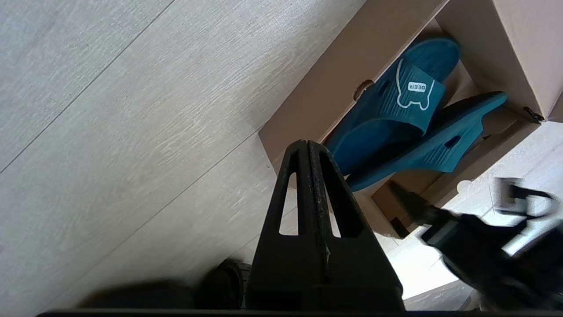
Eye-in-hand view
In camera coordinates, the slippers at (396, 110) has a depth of 39.0 cm.
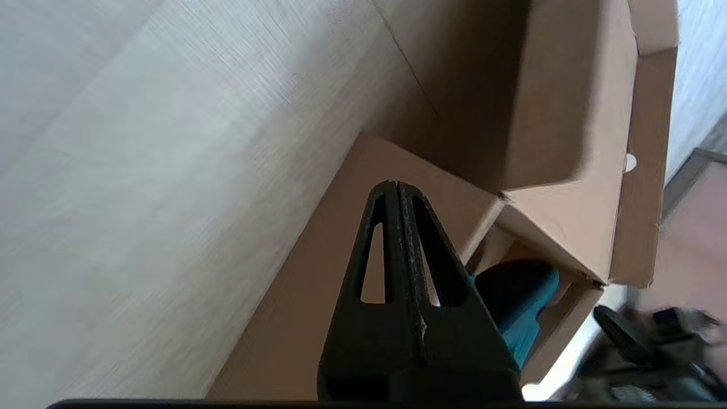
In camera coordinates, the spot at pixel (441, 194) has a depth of 22.9 cm.
